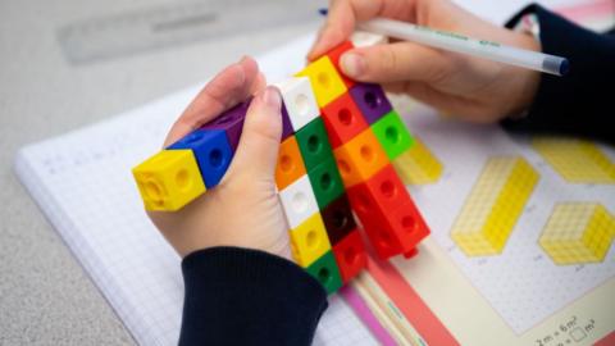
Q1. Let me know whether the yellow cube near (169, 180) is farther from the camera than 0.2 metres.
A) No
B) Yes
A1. B

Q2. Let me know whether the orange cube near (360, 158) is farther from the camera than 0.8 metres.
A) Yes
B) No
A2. B

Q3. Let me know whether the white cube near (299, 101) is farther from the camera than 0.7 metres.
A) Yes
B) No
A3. B

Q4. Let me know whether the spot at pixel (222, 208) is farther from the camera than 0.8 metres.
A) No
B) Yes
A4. A

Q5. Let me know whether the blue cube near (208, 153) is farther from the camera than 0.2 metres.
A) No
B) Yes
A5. B

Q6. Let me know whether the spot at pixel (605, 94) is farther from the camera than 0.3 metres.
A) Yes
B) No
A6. A

